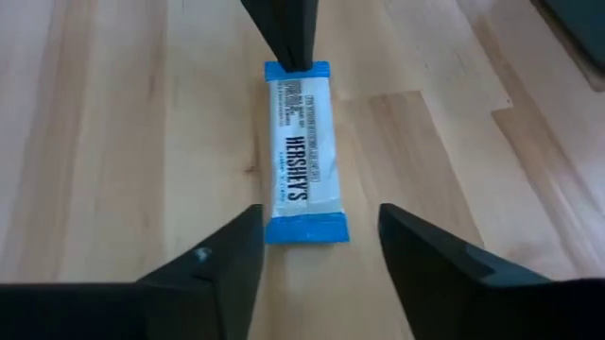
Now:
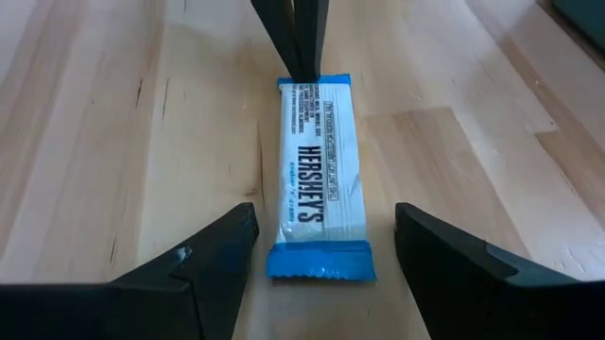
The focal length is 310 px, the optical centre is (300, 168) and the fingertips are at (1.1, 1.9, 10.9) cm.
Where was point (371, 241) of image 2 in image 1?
[346, 210]
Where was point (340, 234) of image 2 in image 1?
[321, 208]
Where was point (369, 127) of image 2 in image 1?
[347, 109]
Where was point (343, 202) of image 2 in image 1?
[323, 182]
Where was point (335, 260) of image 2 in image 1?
[318, 228]
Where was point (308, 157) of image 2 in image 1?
[294, 146]
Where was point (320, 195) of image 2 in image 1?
[305, 177]
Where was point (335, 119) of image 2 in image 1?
[315, 111]
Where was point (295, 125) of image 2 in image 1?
[282, 118]
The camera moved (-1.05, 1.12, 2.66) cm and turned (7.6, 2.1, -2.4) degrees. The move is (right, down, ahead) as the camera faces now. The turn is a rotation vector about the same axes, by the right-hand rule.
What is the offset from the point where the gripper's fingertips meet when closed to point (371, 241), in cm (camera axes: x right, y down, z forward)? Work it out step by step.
Same point in image 1: (346, 210)
Lens distortion: small
With the camera's turn undone = (346, 210) rotated by (-7.6, -2.1, 2.4) degrees = (333, 254)
Parallax in x = 333 - 371 = -38 px
Pixels from centre = 333 - 300 = 33 px
Depth = (focal length * move right - pixels from centre * move ahead) / parallax = (310 * (-1.05) - 33 * 2.66) / (-38) = (-325.5 - 87.78) / (-38) = -413.28 / (-38) = 10.9 cm
Right of the camera = (x - centre x) * depth / focal length = (371 - 300) * 10.9 / 310 = 2.5 cm
Down from the camera = (y - centre y) * depth / focal length = (241 - 168) * 10.9 / 310 = 2.6 cm
From the fingertips = (right, down, depth) - fingertips = (2.5, 2.6, 10.9) - (1.1, 1.9, 10.9) = (1.4, 0.7, 0.0) cm
Between the fingers? yes
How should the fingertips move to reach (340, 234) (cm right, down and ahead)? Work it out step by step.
Same point in image 1: (321, 208)
Lens distortion: small
With the camera's turn undone = (321, 208) rotated by (-7.6, -2.1, 2.4) degrees = (307, 251)
Parallax in x = 307 - 340 = -33 px
Pixels from centre = 307 - 300 = 7 px
Depth = (focal length * move right - pixels from centre * move ahead) / parallax = (310 * (-1.05) - 7 * 2.66) / (-33) = (-325.5 - 18.62) / (-33) = -344.12 / (-33) = 10.4 cm
Right of the camera = (x - centre x) * depth / focal length = (340 - 300) * 10.4 / 310 = 1.3 cm
Down from the camera = (y - centre y) * depth / focal length = (234 - 168) * 10.4 / 310 = 2.2 cm
From the fingertips = (right, down, depth) - fingertips = (1.3, 2.2, 10.4) - (1.1, 1.9, 10.9) = (0.2, 0.3, -0.5) cm
Between the fingers? yes
